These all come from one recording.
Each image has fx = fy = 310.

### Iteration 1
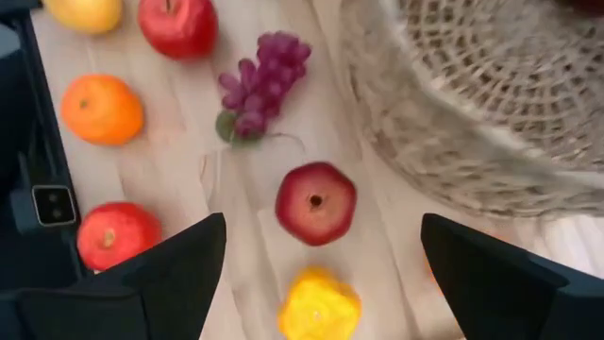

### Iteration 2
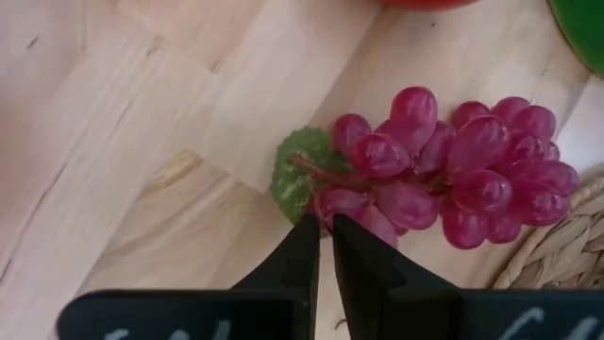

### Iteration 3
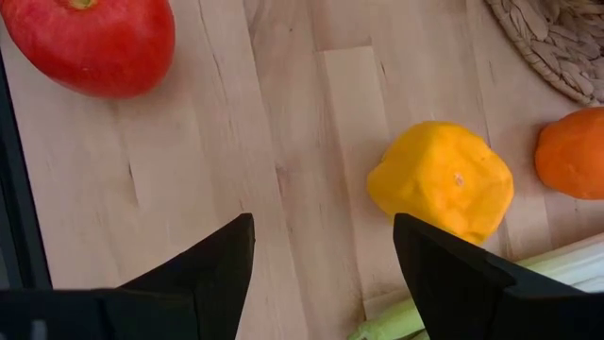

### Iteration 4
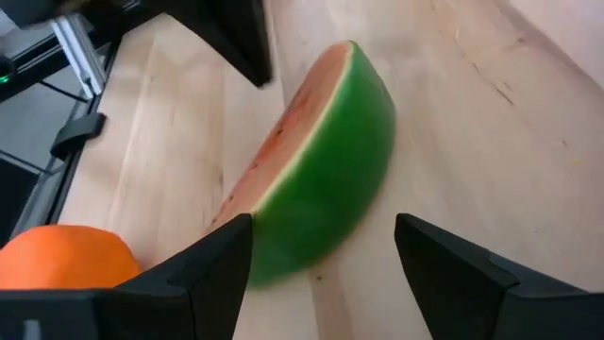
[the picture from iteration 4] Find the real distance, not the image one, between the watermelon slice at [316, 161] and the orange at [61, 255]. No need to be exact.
5 inches.
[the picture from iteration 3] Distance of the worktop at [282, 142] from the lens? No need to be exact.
9 inches.

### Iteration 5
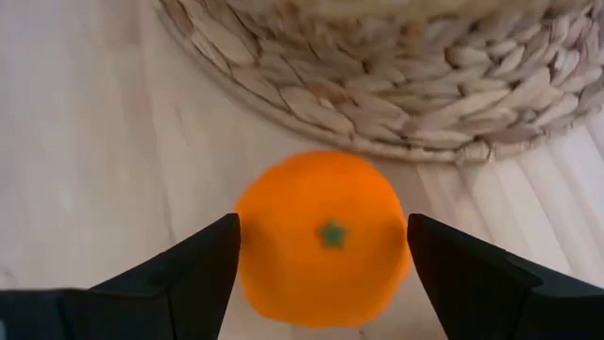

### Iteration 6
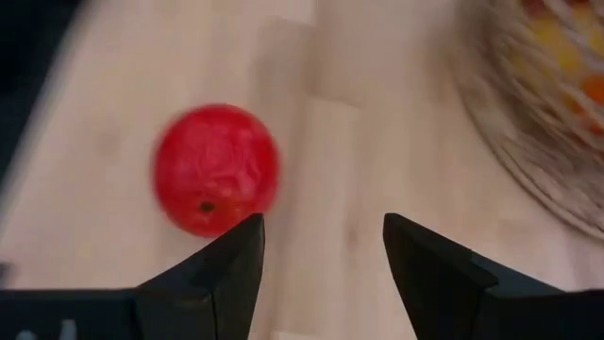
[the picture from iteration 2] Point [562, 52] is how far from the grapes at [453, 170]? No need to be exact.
6 inches.
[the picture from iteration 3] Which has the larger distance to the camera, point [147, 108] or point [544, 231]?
Point [544, 231].
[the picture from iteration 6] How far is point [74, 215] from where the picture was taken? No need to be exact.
8 inches.
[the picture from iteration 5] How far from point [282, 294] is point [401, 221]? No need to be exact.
2 inches.
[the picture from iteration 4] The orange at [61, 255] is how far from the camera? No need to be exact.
5 inches.
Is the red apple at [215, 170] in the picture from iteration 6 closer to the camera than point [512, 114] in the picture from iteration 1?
Yes.
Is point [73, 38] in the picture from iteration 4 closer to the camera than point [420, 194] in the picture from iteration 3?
No.
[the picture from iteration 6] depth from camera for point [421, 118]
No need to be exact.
11 inches.
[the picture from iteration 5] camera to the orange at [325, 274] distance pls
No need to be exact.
4 inches.
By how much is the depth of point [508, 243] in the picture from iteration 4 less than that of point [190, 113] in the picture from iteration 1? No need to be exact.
10 inches.
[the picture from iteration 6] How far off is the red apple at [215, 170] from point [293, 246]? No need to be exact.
4 inches.
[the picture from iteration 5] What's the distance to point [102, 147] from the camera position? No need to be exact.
6 inches.
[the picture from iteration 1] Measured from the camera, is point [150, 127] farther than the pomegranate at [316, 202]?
Yes.
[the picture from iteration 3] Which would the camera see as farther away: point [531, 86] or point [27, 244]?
Point [531, 86].
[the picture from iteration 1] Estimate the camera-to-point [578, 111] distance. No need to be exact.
12 inches.
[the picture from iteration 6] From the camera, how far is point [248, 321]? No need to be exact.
3 inches.
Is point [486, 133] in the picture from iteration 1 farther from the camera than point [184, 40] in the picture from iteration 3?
No.
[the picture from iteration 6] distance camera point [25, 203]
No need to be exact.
8 inches.
